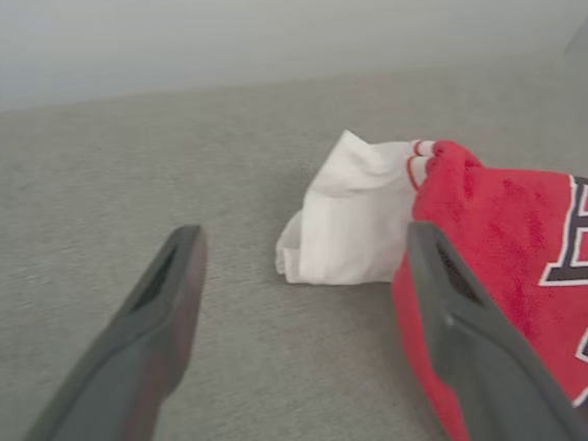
If I drew a straight line from the folded white sleeve near (x=346, y=220) to the spot at pixel (x=230, y=237), how long would it be (meters)? Roughly is fine.
Approximately 0.08 metres.
Does the folded white sleeve near (x=346, y=220) fall at a range of less than 0.11 metres from the camera? Answer yes or no.
No.
How far is the spot at pixel (x=312, y=373) from me, looking through this camera (meters)? Roughly is fine.
Approximately 0.27 metres.
Who's closer to the camera, the spot at pixel (x=446, y=48) or the spot at pixel (x=230, y=237)?
The spot at pixel (x=230, y=237).
Does the spot at pixel (x=410, y=109) fall at a range of less than 0.53 metres from the camera? Answer yes or no.
Yes.
